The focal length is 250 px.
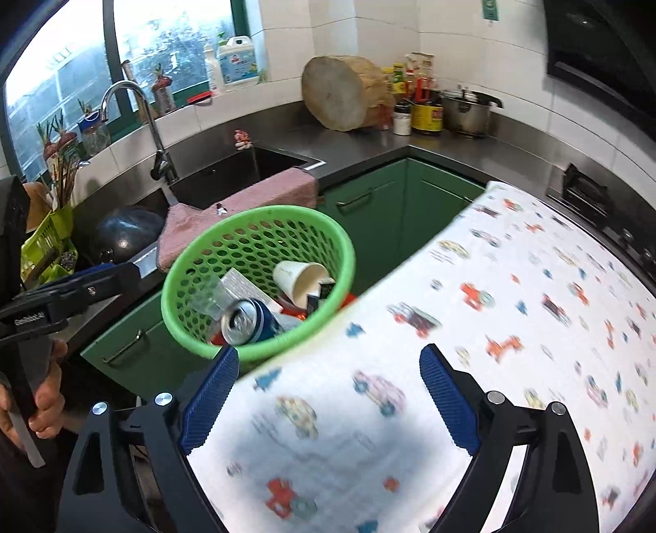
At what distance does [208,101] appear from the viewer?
2.150 ft

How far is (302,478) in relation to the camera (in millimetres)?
157

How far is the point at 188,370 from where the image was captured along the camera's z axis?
0.544 metres

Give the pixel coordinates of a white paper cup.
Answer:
[299,279]

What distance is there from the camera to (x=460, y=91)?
635 millimetres

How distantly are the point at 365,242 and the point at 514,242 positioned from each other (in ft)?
1.696

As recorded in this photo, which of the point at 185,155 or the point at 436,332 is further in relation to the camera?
the point at 185,155

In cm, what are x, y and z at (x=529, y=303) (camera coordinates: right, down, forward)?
(25.5, 3.1, 24.2)

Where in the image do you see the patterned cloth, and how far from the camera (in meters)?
(512, 308), 0.242 meters

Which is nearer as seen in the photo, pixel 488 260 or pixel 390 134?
pixel 488 260

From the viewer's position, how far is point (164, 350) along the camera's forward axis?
471mm

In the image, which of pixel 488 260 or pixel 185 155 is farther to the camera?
pixel 185 155

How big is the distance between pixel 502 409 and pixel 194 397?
0.105 metres

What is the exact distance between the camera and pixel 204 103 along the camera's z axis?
65.1cm

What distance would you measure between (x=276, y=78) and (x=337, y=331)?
39.65 inches

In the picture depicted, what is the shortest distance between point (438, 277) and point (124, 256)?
620mm

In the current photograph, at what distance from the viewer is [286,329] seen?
340 millimetres

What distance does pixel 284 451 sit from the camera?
174 millimetres

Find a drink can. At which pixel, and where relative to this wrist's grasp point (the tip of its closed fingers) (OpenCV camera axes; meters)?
(246, 321), offset (-0.087, 0.009, 0.129)

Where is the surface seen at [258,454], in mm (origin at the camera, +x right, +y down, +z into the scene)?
(-59, 150, 172)

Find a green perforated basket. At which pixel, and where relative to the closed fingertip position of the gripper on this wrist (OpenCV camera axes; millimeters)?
(255, 213), offset (-122, -147, 274)
